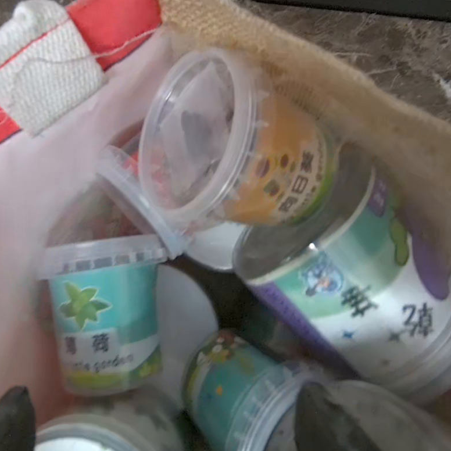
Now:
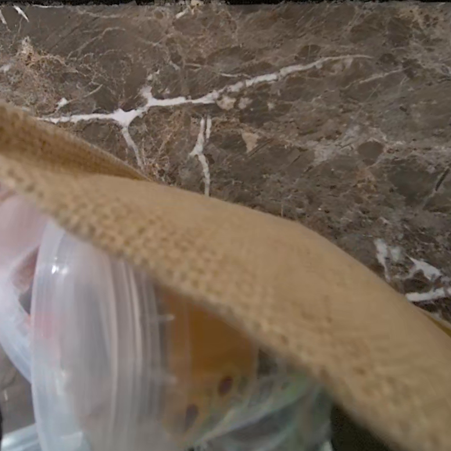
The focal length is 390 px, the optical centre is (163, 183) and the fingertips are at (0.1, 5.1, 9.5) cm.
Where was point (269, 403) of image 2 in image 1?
[300, 201]
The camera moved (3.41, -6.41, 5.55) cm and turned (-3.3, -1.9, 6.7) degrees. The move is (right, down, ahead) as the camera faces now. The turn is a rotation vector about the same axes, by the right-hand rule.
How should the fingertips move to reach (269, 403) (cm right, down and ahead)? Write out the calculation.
Match in image 1: (300, 201)
Lens distortion: small
With the camera's turn undone = (300, 201) rotated by (3.3, 1.9, -6.7) degrees = (315, 162)
Parallax in y = 162 - 403 = -241 px
Pixels from centre = 162 - 183 = -21 px
Depth = (focal length * move down - pixels from centre * move ahead) / parallax = (390 * (-6.41) - (-21) * 5.55) / (-241) = (-2499.9 - (-116.55)) / (-241) = -2383.35 / (-241) = 9.9 cm
Right of the camera ≈ 2.7 cm
Down from the camera ≈ 5.2 cm
From the fingertips = (right, down, depth) - fingertips = (2.7, 5.2, 9.9) - (0.1, 5.1, 9.5) = (2.6, 0.1, 0.4) cm
Would closing now pinch that exact spot? maybe
